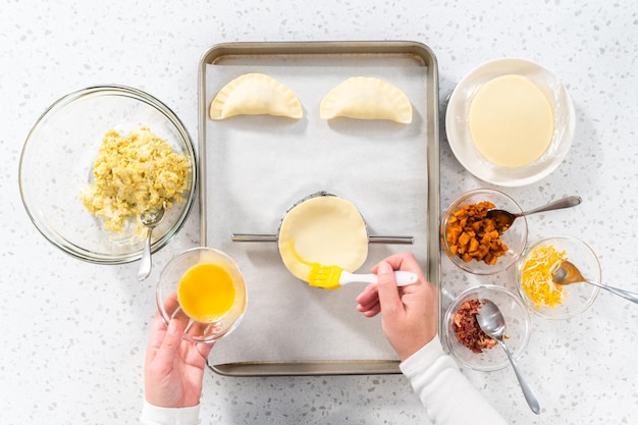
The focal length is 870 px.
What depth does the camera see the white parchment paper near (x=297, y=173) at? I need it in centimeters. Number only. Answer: 119.0
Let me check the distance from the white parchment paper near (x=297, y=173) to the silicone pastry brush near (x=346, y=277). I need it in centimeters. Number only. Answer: 16.3
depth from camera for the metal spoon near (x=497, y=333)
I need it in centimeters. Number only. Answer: 118.5
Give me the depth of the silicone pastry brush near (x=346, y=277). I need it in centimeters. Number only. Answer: 113.6
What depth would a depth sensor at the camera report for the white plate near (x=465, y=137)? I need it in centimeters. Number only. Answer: 119.7
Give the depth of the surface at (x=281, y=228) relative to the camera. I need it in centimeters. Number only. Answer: 116.3
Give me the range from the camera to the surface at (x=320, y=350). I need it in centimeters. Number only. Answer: 119.2
